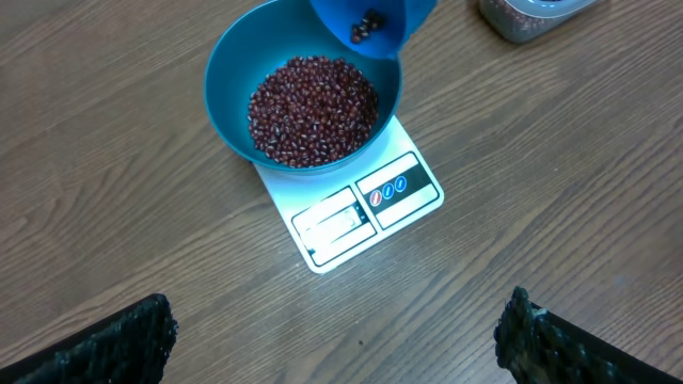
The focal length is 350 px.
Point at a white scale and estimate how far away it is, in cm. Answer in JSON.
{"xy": [345, 207], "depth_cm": 34.3}
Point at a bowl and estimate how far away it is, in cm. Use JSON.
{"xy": [281, 32], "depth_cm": 33.6}
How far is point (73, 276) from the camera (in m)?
0.36
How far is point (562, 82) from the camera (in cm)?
38.6
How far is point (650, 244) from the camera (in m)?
0.34
